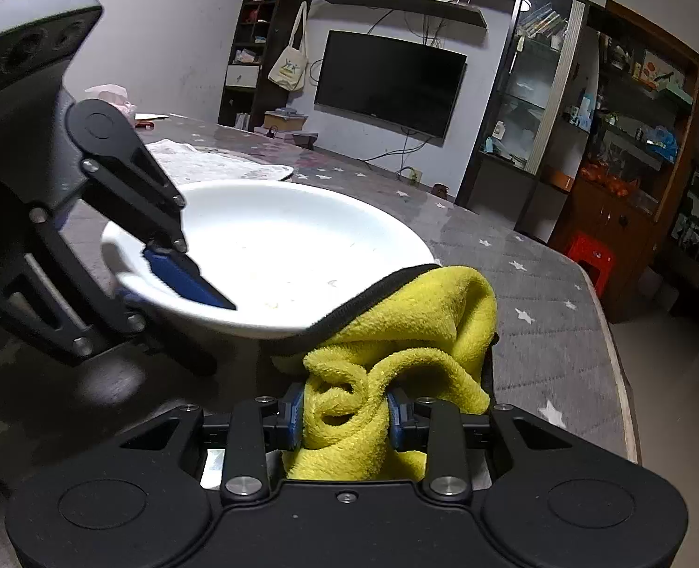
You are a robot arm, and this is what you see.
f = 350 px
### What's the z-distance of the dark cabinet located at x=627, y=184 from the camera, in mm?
Somewhere near 1715 millimetres.

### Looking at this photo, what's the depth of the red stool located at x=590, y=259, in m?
I'd say 1.695 metres.

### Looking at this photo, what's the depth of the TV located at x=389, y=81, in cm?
About 214.1 centimetres from the camera.

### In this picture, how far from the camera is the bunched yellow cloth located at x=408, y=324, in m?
0.121 metres, roughly.

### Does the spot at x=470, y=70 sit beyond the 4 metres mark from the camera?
nope

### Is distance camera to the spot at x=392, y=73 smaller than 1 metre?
nope

